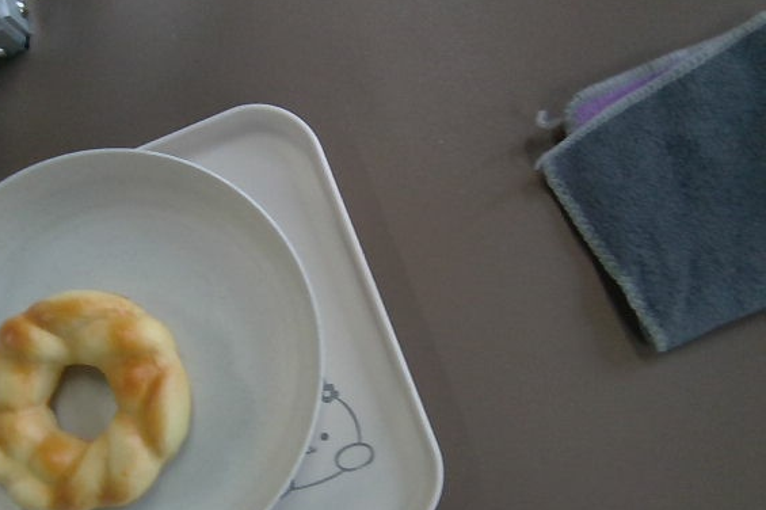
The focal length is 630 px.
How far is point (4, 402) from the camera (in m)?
0.29
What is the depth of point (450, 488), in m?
0.29
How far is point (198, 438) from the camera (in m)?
0.30
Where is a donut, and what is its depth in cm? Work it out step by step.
Pixel: (58, 474)
Edge pixels: (55, 295), (101, 506)
Size in pixels = sqrt((101 - 55)**2 + (506 - 295)**2) = 216 px
True size ~ 10.0 cm
Depth = focal length * true size / size in pixels = 630 * 10.0 / 216 = 29.2 cm
